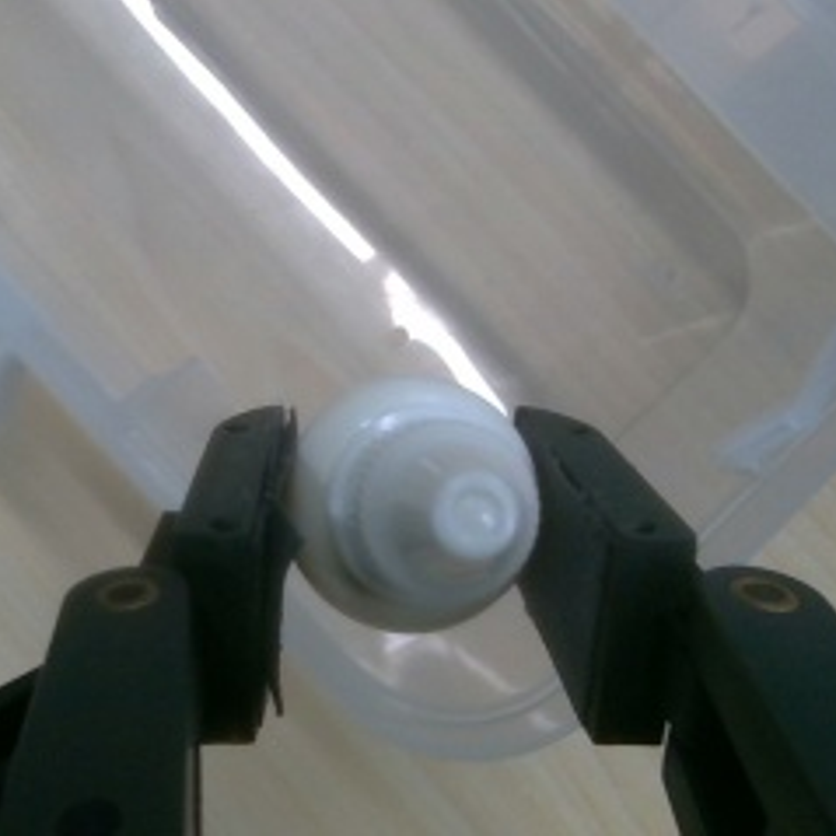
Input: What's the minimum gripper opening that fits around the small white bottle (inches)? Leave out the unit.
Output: 1.1
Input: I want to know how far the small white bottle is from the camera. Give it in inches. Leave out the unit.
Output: 3.1
